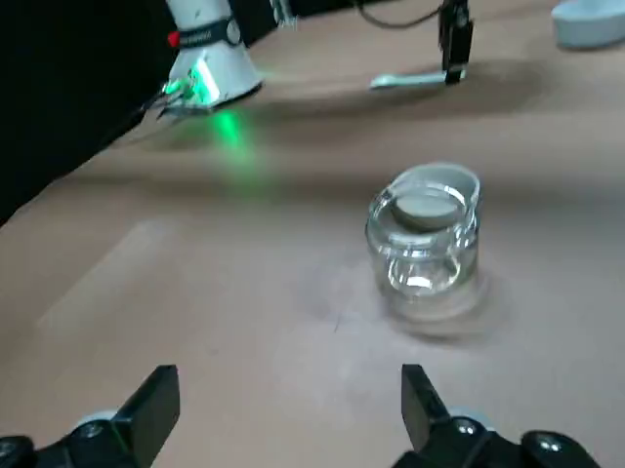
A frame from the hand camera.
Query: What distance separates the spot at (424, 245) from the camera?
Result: ~28.3 centimetres.
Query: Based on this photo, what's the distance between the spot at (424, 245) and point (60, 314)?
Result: ~37.8 centimetres.
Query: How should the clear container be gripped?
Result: Grip it gently around its sides, since it looks smooth and may be breakable.
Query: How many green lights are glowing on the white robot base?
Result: At least one
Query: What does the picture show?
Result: A clear, round container stands on a beige surface in front of two black gripper fingers, with a white device glowing green and a white round object in the background.
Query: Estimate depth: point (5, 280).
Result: ~47.9 centimetres.
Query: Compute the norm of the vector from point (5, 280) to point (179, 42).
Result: ~52.2 centimetres.
